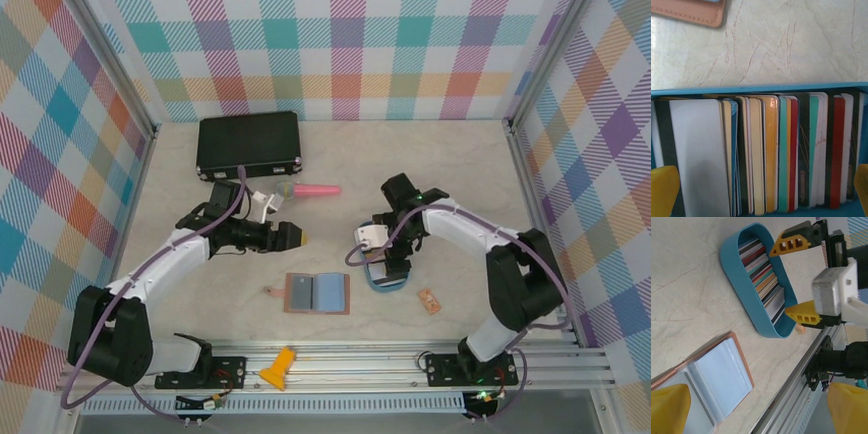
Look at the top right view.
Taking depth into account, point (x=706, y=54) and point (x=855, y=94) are 4.3 inches apart.
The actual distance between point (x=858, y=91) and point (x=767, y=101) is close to 2.5 inches.
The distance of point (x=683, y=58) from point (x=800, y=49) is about 3.5 inches.
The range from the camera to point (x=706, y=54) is 5.2 inches.
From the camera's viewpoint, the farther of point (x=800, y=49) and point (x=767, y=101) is point (x=800, y=49).
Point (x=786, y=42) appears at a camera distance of 5.4 inches.
